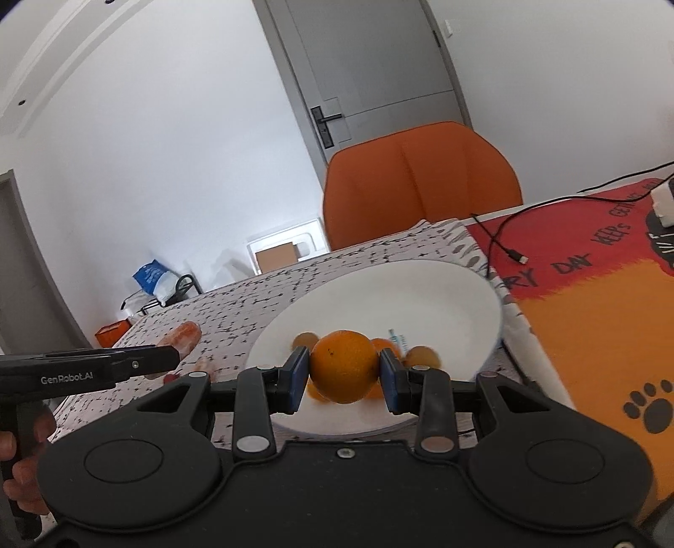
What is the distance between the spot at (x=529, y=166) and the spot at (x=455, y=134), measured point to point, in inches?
Between the spot at (x=529, y=166) and the spot at (x=455, y=134), the distance is 22.5 inches.
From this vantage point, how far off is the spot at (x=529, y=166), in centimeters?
From the viewpoint of this photo, the spot at (x=529, y=166) is 104.5 centimeters away.
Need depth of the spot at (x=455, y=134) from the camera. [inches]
Seen from the camera, the spot at (x=455, y=134) lies at a depth of 27.8 inches.
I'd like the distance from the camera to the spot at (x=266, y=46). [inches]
From where the picture was taken, the spot at (x=266, y=46) is about 52.7 inches away.
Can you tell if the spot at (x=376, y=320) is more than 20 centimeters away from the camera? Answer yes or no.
yes
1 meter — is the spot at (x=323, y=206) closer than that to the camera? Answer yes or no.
yes
